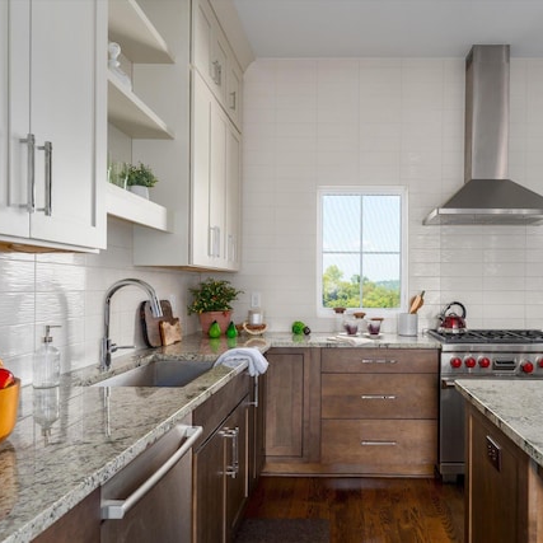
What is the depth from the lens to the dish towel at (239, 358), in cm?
231.4
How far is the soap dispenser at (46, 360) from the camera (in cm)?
163.5
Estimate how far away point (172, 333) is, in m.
2.762
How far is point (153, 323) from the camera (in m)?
2.615
